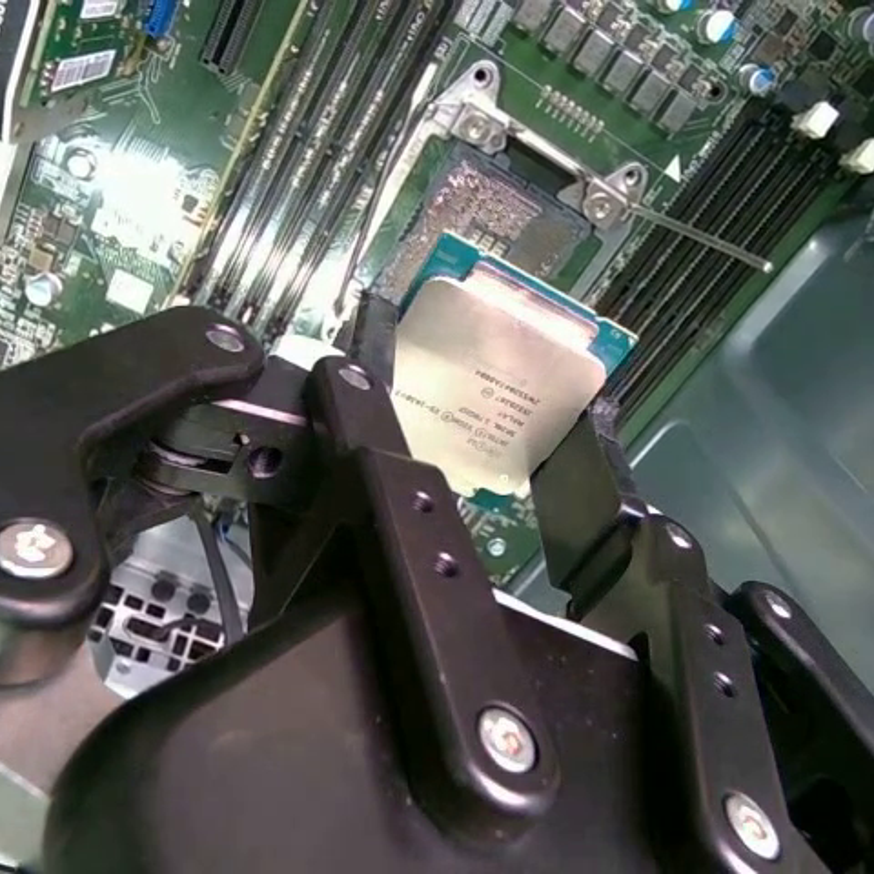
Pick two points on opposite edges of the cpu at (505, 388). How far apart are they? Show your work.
Real size ≈ 4.2 cm
Edges: (399, 324), (569, 427)
Size in the image = sqrt((569 - 399)^2 + (427 - 324)^2) = 199 px
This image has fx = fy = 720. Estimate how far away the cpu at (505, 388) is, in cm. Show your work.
Distance from the camera = focal length * real size / size in the image = 720 * 4.2 / 199 = 15.2 cm
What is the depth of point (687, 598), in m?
0.100
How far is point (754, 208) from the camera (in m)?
0.227
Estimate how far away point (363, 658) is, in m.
0.070
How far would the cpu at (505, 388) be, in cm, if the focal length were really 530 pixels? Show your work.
Distance from the camera = focal length * real size / size in the image = 530 * 4.2 / 199 = 11.2 cm
